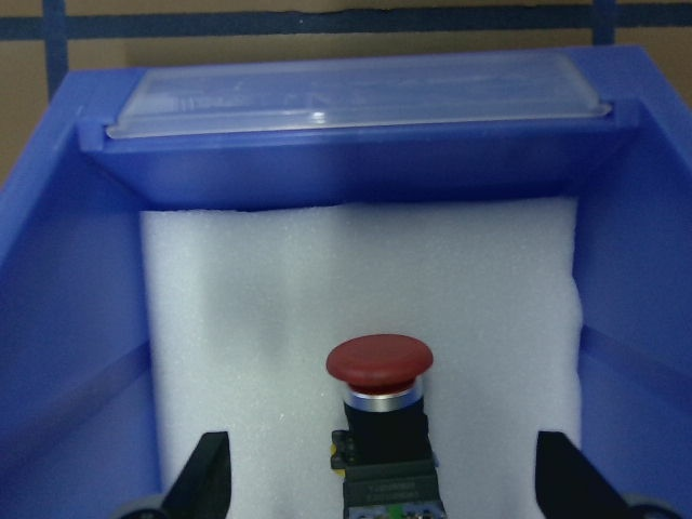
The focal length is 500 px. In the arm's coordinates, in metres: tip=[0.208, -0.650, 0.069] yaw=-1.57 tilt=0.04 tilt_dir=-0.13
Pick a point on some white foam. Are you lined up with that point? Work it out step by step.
White foam: pixel (255, 292)
Spot straight below the gripper: (385, 425)
Gap right in the picture ~ -0.049 m
Gap up in the picture ~ 0.044 m
Picture right, in the arm's axes = (cos(yaw), sin(yaw)) = (cos(-1.57), sin(-1.57)) = (0.001, -1.000)
Picture up, in the arm's axes = (-sin(yaw), cos(yaw)) = (1.000, 0.001)
Move = gap right * picture right + gap up * picture up = -0.049 * (0.001, -1.000) + 0.044 * (1.000, 0.001) = (0.044, 0.049) m
New position = tip + move = (0.208, -0.650) + (0.044, 0.049) = (0.252, -0.601) m
Length of the move = sqrt(0.044**2 + 0.049**2) = 0.066 m
Lined up (within 0.02 m)? 0.066 >= 0.02, so no
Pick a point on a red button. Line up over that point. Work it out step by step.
Red button: pixel (378, 364)
Spot straight below the gripper: (385, 425)
Gap right in the picture ~ -0.002 m
Gap up in the picture ~ 0.022 m
Picture right, in the arm's axes = (cos(yaw), sin(yaw)) = (cos(-1.57), sin(-1.57)) = (0.001, -1.000)
Picture up, in the arm's axes = (-sin(yaw), cos(yaw)) = (1.000, 0.001)
Move = gap right * picture right + gap up * picture up = -0.002 * (0.001, -1.000) + 0.022 * (1.000, 0.001) = (0.022, 0.002) m
New position = tip + move = (0.208, -0.650) + (0.022, 0.002) = (0.230, -0.648) m
Length of the move = sqrt(0.022**2 + 0.002**2) = 0.022 m
Lined up before the move (within 0.02 m)? 0.022 >= 0.02, so no
